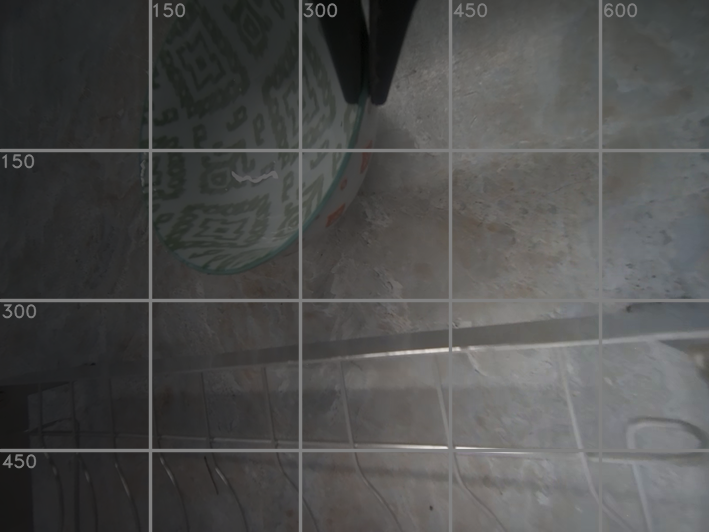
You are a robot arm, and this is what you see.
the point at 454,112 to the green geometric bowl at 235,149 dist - 113 mm
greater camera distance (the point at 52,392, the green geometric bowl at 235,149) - The point at 52,392
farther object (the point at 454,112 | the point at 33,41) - The point at 33,41
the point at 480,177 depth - 138 mm
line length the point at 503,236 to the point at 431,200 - 37 mm
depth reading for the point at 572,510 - 123 mm
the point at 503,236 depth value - 134 mm
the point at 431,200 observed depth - 147 mm
